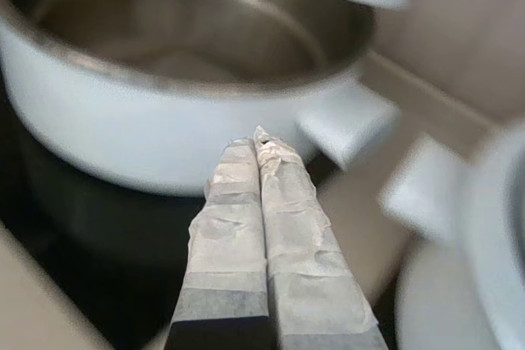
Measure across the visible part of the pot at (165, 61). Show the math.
Real span ≈ 25.9 cm
Edge pixels: (1, 61), (363, 61)
Span in pixels = 363 - 1 = 362 px
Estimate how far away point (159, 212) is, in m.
0.31
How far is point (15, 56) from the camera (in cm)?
28.7
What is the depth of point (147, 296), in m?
0.27
